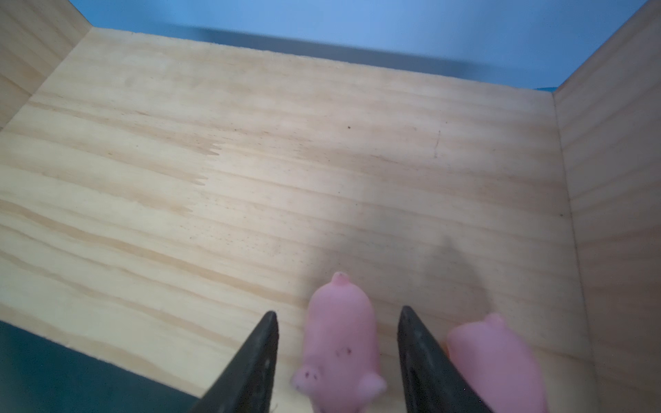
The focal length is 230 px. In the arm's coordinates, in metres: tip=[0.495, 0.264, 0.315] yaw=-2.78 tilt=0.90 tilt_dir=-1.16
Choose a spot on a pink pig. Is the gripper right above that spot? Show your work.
Pink pig: at (338, 377)
Spot straight below the gripper: (329, 322)
Gap right in the picture ≈ 0.004 m
Gap up in the picture ≈ -0.015 m
Picture right, in the arm's axes = (cos(yaw), sin(yaw)) = (cos(-2.78), sin(-2.78)) = (-0.935, -0.354)
Picture up, in the arm's axes = (-sin(yaw), cos(yaw)) = (0.354, -0.935)
Move = gap right × picture right + gap up × picture up = 0.004 × (-0.935, -0.354) + (-0.015) × (0.354, -0.935) = (-0.009, 0.013) m
Target = tip + move = (0.495, 0.264) + (-0.009, 0.013) = (0.486, 0.277) m
Length of the move = √((-0.009)² + 0.013²) = 0.016 m
Lined up (within 0.02 m)? 0.016 < 0.02, so yes
